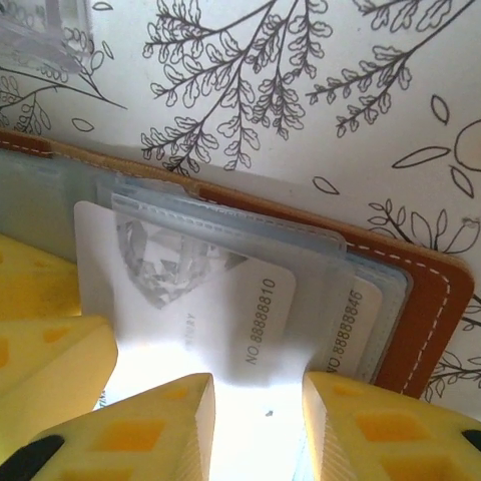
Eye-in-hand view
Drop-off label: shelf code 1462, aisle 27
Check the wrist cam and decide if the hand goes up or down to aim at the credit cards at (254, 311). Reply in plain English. For the jaws to point directly at the credit cards at (254, 311), the camera frame direction is up.
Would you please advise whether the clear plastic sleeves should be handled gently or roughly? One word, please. Gently
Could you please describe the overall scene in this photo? Yellow gripper fingers reach in over an open brown wallet-like holder with clear plastic sleeves. The sleeves hold pale cards with printed numbers, one of them showing a diamond picture. Everything rests on a white surface decorated with black line drawings of leafy branches.
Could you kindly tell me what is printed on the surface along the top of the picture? Leafy branches
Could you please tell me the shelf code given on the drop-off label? Shelf code 1462
